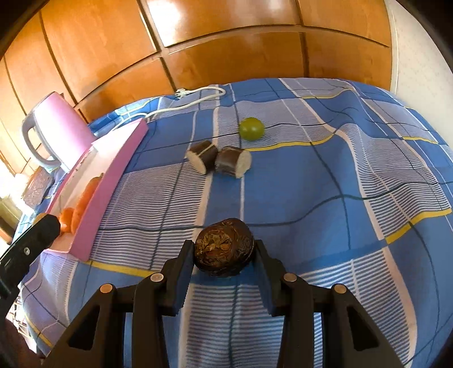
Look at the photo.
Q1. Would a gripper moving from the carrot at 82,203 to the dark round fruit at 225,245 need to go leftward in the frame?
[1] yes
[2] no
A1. 2

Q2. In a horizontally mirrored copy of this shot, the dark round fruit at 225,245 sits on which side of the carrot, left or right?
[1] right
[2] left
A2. 2

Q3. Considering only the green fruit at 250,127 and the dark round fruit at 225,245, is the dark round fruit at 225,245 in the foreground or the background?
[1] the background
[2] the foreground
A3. 2

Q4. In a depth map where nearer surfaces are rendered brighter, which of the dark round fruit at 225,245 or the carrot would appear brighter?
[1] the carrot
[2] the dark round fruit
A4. 2

